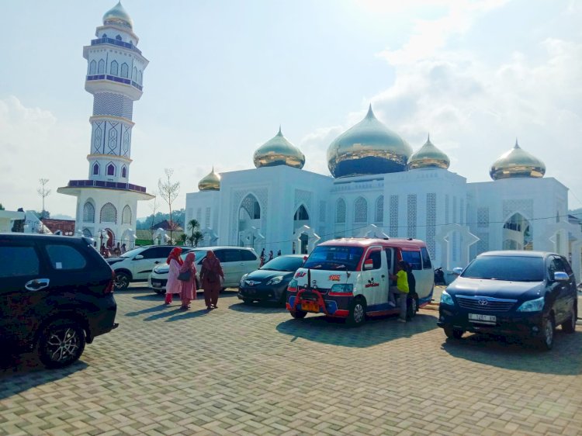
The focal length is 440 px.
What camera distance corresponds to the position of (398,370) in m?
5.38

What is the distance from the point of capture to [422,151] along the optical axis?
30.1 meters

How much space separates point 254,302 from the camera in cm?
1159

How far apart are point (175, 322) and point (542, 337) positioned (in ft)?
20.4

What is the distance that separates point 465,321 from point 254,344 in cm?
327

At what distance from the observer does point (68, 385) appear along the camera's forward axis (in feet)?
14.7

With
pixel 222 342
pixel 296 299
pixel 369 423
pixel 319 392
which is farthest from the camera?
pixel 296 299

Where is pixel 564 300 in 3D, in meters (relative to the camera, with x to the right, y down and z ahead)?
(4.78, 1.44, 7.70)

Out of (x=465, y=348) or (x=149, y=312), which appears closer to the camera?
(x=465, y=348)

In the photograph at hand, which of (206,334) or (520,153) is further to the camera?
(520,153)

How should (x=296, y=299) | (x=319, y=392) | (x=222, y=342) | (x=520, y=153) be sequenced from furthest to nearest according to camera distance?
(x=520, y=153), (x=296, y=299), (x=222, y=342), (x=319, y=392)

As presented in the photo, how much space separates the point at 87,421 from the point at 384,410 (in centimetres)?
253

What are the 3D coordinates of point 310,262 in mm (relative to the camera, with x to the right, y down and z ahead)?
(412, 928, 9164)

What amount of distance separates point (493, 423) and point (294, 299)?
513cm

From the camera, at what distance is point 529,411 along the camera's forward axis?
4.06 m

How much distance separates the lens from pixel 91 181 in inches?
1571

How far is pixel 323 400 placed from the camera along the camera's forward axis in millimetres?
4195

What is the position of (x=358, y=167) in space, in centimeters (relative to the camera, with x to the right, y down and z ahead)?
(499, -368, 3238)

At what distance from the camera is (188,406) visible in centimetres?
398

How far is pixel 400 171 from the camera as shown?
3262cm

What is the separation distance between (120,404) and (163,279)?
8636mm

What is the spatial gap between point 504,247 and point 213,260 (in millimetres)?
23291

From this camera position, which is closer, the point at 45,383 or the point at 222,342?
the point at 45,383
